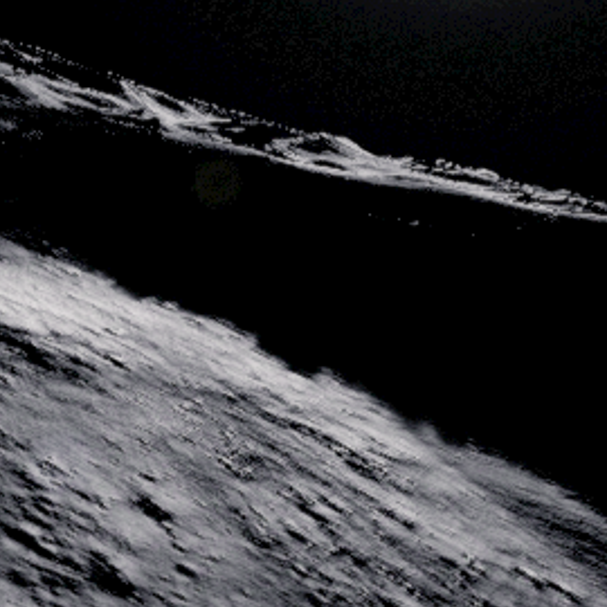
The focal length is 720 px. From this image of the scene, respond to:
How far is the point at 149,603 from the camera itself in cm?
1449

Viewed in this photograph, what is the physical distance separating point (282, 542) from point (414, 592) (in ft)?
11.3

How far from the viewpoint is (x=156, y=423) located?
21.7 metres

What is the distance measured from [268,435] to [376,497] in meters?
3.88

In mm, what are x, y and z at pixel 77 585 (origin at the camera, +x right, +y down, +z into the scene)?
(-4643, 5825, 14111)

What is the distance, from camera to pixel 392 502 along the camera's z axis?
75.5 ft

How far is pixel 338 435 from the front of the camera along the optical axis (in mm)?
26488

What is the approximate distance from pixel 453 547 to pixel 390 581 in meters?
3.62

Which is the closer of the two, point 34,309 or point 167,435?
point 167,435

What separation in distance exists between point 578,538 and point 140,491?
15.1 meters

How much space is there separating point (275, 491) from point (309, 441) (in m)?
4.33

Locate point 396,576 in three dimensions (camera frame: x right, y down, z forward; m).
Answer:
(2.18, 6.95, 19.14)

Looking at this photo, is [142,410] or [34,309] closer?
[142,410]

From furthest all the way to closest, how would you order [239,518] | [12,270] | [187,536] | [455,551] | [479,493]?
[12,270] > [479,493] > [455,551] > [239,518] > [187,536]

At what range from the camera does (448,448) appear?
29362 mm

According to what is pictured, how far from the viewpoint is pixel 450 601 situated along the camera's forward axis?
19131mm

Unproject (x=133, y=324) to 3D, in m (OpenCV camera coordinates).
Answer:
(-7.51, 0.99, 30.68)

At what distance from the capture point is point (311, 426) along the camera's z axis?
26.3m

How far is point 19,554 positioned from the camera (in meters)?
14.2

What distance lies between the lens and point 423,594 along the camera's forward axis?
18.9 m

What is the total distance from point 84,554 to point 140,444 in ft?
17.6

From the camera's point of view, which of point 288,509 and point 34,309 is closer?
point 288,509

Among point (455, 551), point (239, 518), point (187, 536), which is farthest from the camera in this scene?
point (455, 551)
